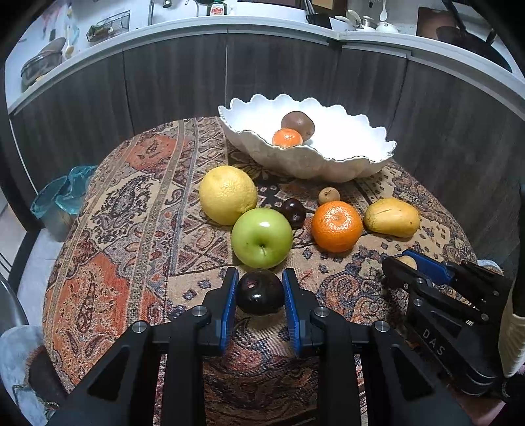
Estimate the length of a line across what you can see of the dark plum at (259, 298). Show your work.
Actual size ≈ 2.6 cm
Edges: (259, 316), (261, 269)
Apparent size = √((261 − 259)² + (316 − 269)²) = 47 px
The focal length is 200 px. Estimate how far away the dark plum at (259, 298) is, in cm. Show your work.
Depth = focal length × actual size / apparent size = 200 × 2.6 / 47 = 11.1 cm
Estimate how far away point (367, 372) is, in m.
0.052
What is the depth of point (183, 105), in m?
0.645
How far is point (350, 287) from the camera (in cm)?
15.5
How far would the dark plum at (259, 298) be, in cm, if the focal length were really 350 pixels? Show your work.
Depth = focal length × actual size / apparent size = 350 × 2.6 / 47 = 19.4 cm
